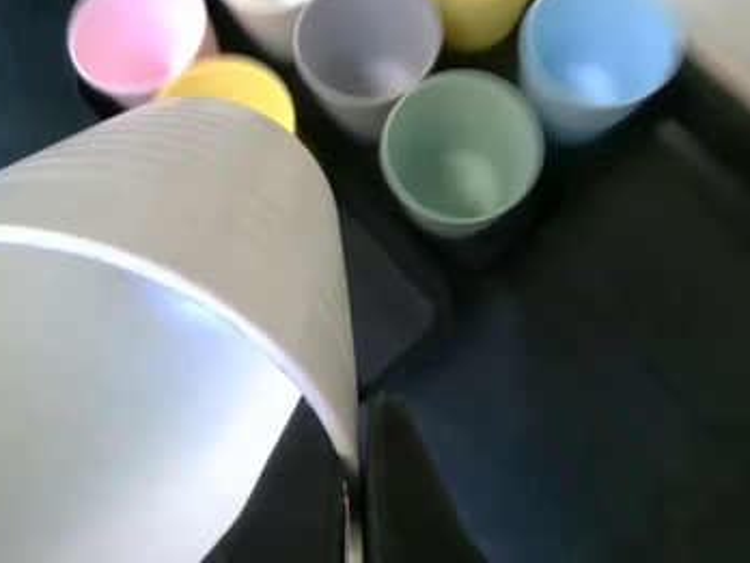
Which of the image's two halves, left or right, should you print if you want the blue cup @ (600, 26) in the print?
right
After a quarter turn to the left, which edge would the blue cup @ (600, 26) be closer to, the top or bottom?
top
